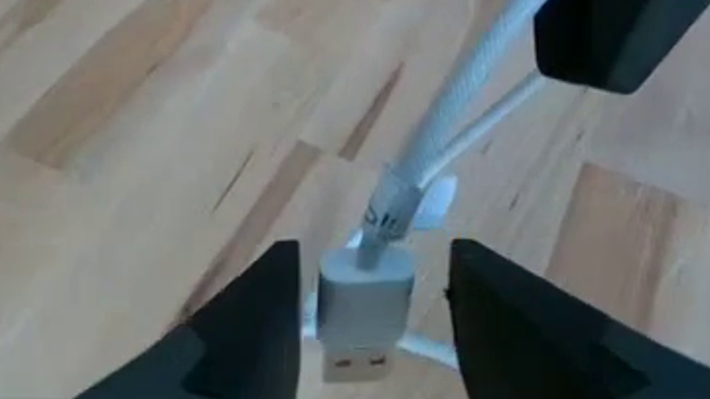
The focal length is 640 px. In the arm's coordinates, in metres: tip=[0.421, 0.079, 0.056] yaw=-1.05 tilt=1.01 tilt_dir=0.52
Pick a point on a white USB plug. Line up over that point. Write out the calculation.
White USB plug: at (363, 305)
Where the gripper would land: (382, 269)
Gap right in the image ≈ -0.004 m
Gap up in the image ≈ -0.009 m
Image right, in the arm's axes = (cos(yaw), sin(yaw)) = (cos(-1.05), sin(-1.05)) = (0.498, -0.867)
Image up, in the arm's axes = (-sin(yaw), cos(yaw)) = (0.867, 0.498)
Move = gap right · image right + gap up · image up = -0.004 · (0.498, -0.867) + (-0.009) · (0.867, 0.498) = (-0.010, -0.001) m
Target = tip + move = (0.421, 0.079) + (-0.010, -0.001) = (0.411, 0.078) m
Length of the move = √((-0.010)² + (-0.001)²) = 0.010 m
Lined up to begin with (within 0.02 m)? 0.010 < 0.02, so yes
